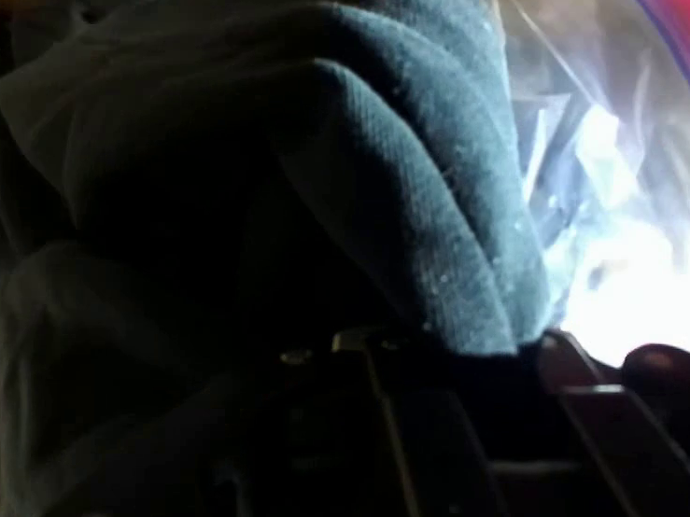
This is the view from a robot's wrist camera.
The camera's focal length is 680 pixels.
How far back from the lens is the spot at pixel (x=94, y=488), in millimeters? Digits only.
90
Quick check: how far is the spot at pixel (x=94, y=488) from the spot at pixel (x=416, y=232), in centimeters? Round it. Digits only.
7
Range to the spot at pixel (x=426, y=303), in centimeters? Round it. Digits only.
12
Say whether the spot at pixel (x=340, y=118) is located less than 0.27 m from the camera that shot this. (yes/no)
yes
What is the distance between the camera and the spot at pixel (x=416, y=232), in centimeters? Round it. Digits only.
12
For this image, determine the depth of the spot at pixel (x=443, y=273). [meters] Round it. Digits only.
0.12
